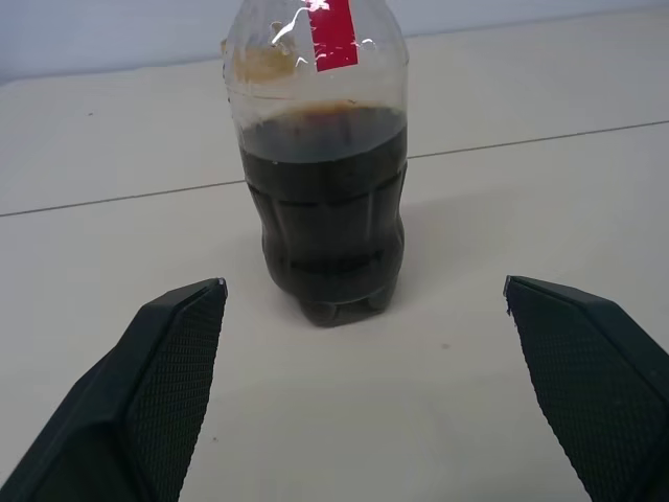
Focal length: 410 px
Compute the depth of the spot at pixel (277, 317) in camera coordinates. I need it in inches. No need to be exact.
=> 8
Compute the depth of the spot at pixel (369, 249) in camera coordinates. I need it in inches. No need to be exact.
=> 7
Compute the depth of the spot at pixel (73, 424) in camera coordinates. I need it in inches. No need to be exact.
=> 2
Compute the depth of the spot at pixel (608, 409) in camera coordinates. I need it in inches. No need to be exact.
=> 3
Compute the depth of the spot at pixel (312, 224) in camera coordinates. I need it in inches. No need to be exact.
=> 6
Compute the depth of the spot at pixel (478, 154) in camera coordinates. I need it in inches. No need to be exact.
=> 11
